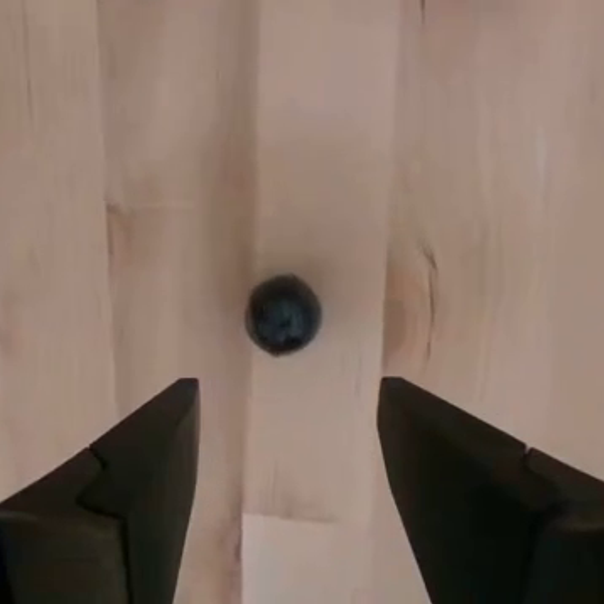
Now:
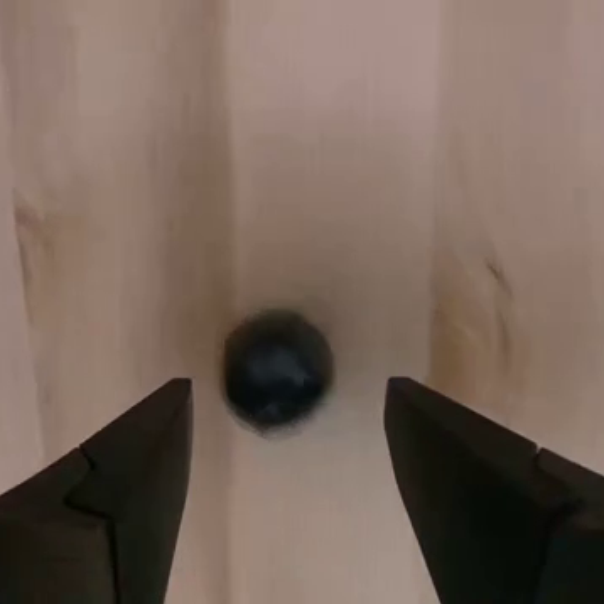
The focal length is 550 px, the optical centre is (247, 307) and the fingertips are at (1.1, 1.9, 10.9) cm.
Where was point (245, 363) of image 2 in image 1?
[263, 310]
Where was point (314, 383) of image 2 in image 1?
[308, 325]
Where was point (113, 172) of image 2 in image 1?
[176, 173]
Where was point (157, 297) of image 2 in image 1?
[202, 264]
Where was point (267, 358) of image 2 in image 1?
[277, 307]
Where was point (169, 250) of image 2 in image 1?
[212, 232]
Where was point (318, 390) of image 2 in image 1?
[310, 330]
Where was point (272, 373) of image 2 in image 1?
[280, 317]
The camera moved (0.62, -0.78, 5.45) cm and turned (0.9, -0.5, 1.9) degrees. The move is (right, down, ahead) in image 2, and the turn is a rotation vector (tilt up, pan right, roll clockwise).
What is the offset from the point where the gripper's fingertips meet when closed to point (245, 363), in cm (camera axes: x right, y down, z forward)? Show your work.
Match in image 1: (263, 310)
Lens distortion: small
Without the rotation = (263, 310) rotated by (-0.9, 0.5, -1.9) degrees = (268, 318)
Parallax in y = 318 − 363 = -45 px
Pixels from centre = 318 − 307 = 11 px
Depth = (focal length × move down − pixels from centre × move ahead) ÷ parallax = (550 × (-0.78) − 11 × 5.45) ÷ (-45) = (-429 − 59.95) ÷ (-45) = -488.95 ÷ (-45) = 10.9 cm
Right of the camera = (x − centre x) × depth ÷ focal length = (245 − 247) × 10.9 ÷ 550 = 0.0 cm
Down from the camera = (y − centre y) × depth ÷ focal length = (363 − 307) × 10.9 ÷ 550 = 1.1 cm
Offset = (right, down, depth) − fingertips = (0.0, 1.1, 10.9) − (1.1, 1.9, 10.9) = (-1.1, -0.8, 0.0) cm
If I closed now, would that point be between the fingertips? yes
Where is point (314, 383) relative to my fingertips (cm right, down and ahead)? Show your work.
Match in image 1: (308, 325)
Lens distortion: small
Without the rotation = (308, 325) rotated by (-0.9, 0.5, -1.9) degrees = (314, 332)
Parallax in y = 332 − 383 = -51 px
Pixels from centre = 332 − 307 = 25 px
Depth = (focal length × move down − pixels from centre × move ahead) ÷ parallax = (550 × (-0.78) − 25 × 5.45) ÷ (-51) = (-429 − 136.25) ÷ (-51) = -565.25 ÷ (-51) = 11.1 cm
Right of the camera = (x − centre x) × depth ÷ focal length = (314 − 247) × 11.1 ÷ 550 = 1.4 cm
Down from the camera = (y − centre y) × depth ÷ focal length = (383 − 307) × 11.1 ÷ 550 = 1.5 cm
Offset = (right, down, depth) − fingertips = (1.4, 1.5, 11.1) − (1.1, 1.9, 10.9) = (0.3, -0.4, 0.2) cm
If I closed now, would that point be between the fingertips? yes
